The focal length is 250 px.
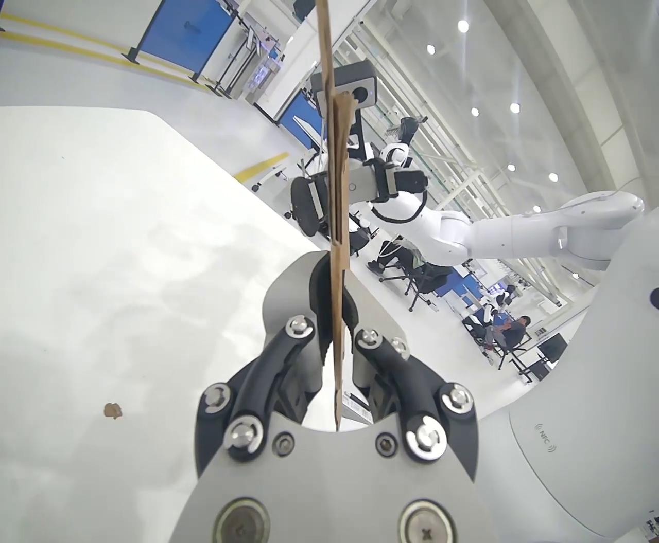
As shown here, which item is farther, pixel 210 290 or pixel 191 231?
pixel 191 231

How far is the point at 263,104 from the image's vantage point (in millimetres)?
4470

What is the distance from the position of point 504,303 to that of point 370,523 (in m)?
6.398

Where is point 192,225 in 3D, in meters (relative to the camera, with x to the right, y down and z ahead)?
(-0.231, -0.074, 0.392)

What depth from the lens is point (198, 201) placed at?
1.474 ft

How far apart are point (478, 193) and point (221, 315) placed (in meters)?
6.575

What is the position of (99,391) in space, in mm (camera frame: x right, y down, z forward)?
(-183, 93, 179)

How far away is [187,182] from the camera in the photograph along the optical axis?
0.462 m

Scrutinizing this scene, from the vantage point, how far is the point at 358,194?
252 mm

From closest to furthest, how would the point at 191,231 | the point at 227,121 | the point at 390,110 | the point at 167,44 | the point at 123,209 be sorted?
the point at 123,209 < the point at 191,231 < the point at 167,44 < the point at 227,121 < the point at 390,110

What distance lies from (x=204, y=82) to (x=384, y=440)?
16.098 ft

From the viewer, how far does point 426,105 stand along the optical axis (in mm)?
5101

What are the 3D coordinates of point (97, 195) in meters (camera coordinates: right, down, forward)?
(-0.301, -0.097, 0.294)

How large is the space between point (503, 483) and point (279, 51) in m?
5.828

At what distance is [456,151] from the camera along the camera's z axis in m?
5.452

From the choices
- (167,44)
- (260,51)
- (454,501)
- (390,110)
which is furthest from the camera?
(390,110)

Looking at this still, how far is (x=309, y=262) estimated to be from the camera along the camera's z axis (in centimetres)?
11.7

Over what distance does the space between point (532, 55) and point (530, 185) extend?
2.564 metres

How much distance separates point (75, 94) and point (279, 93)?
146.55 inches

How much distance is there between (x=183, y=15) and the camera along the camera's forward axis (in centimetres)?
237.4

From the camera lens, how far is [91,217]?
26.8 cm

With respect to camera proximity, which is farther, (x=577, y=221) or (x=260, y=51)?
(x=260, y=51)

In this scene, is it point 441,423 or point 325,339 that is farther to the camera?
point 325,339
